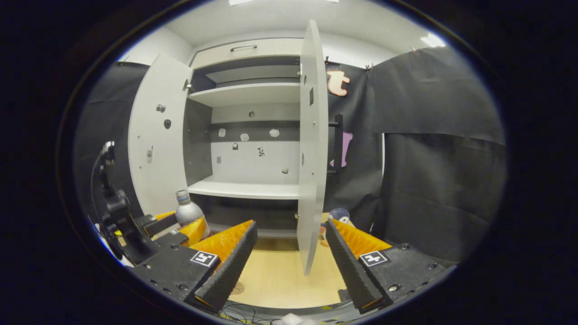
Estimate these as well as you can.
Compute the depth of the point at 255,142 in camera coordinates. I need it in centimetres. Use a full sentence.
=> From the lens, the point at 255,142 is about 71.3 centimetres away.
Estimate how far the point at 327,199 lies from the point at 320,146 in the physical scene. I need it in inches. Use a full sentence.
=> The estimated distance from the point at 327,199 to the point at 320,146 is 37.0 inches.
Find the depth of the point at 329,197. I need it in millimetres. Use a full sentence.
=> The range from the camera to the point at 329,197 is 1054 millimetres.
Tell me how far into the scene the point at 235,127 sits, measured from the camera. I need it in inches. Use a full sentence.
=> From the lens, the point at 235,127 is about 27.3 inches away.
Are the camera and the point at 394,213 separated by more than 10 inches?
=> Yes.
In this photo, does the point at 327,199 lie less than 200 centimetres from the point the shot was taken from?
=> Yes.
